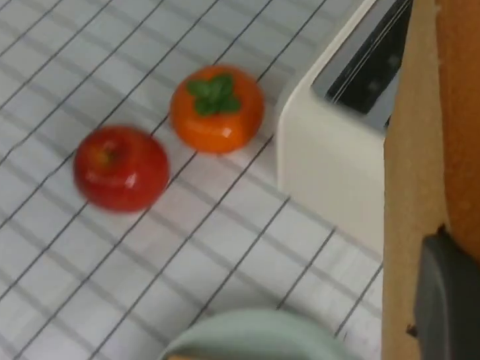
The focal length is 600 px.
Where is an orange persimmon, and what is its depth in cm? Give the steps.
Position in the image: (217, 109)
Edge pixels: (170, 109), (264, 109)
Size in pixels = 264 - 170 = 94 px
Physical size ~ 8.4 cm
Distance = focal length * physical size / size in pixels = 600 * 8.4 / 94 = 53.6 cm
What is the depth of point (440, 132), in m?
0.122
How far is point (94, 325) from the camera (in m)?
0.496
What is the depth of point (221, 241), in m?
0.518
